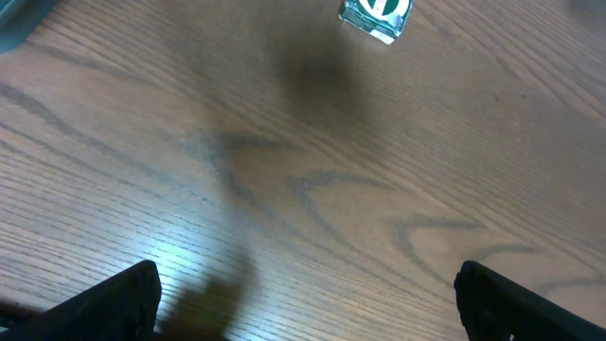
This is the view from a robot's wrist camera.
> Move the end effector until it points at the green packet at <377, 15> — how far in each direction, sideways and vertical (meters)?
Needs 0.069 m to the right and 0.077 m up to point at the green packet at <377, 15>.
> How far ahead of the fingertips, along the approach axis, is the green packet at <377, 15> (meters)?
About 0.255 m.
